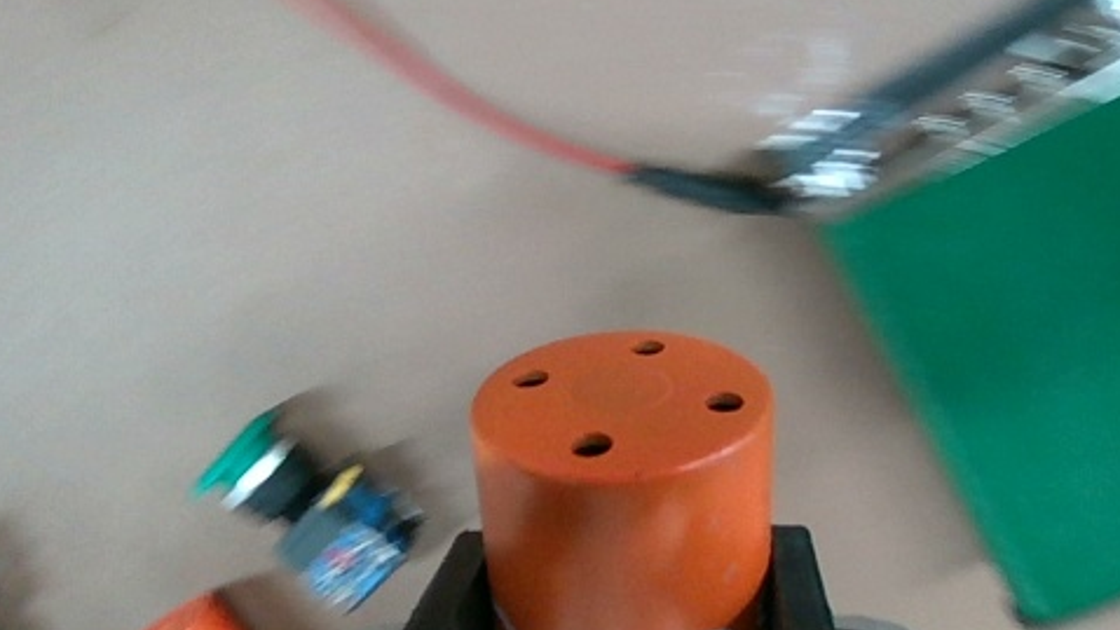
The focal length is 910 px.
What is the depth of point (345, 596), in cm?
34.7
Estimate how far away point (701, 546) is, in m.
0.12
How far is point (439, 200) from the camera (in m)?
0.33
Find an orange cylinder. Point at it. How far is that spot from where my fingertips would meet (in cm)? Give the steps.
Where the fingertips would meet: pixel (634, 578), depth ≈ 16.4 cm
Orange cylinder: pixel (624, 446), depth ≈ 12.1 cm
Forward = object depth − fingertip depth = 12.1 − 16.4 = -4.3 cm
Right of the fingertips ≈ 0.1 cm
Down from the fingertips ≈ -3.4 cm
Straight-line distance = √(forward² + right² + down²) = √((-4.3)² + 0.1² + (-3.4)²) = 5.5 cm
